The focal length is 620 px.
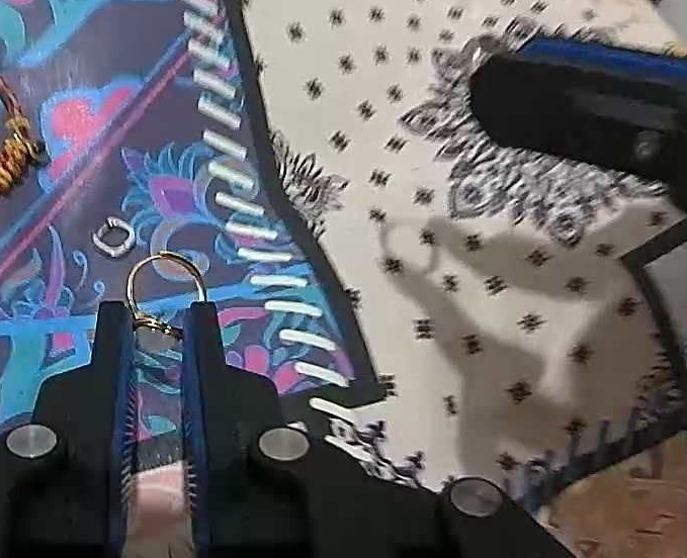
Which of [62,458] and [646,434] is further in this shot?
[646,434]

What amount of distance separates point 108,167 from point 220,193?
34mm

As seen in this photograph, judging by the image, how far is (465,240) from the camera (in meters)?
0.207

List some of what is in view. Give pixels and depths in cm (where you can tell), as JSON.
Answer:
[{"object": "patchwork bedspread", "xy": [413, 83], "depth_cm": 23.2}, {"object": "small gold ring", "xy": [160, 277]}, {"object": "small silver ring", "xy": [112, 237]}]

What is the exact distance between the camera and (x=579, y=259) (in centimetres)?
19.6

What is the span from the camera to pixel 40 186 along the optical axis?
0.488 feet

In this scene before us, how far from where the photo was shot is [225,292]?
162mm

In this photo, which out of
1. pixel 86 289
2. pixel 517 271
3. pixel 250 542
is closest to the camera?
pixel 250 542

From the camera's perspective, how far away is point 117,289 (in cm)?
15.1

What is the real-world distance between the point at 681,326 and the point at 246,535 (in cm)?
16.1

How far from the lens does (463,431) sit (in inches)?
6.90

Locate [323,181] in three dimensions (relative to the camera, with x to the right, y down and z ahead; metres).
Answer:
(-0.006, -0.031, 0.199)

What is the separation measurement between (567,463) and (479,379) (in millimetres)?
41

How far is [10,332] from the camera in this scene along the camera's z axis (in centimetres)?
13.0

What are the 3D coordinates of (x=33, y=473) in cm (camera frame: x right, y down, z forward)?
(-3.7, 2.6, 6.9)

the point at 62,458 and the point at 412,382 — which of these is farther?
the point at 412,382

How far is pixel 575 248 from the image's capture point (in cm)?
19.8

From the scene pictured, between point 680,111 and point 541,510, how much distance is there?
123 millimetres
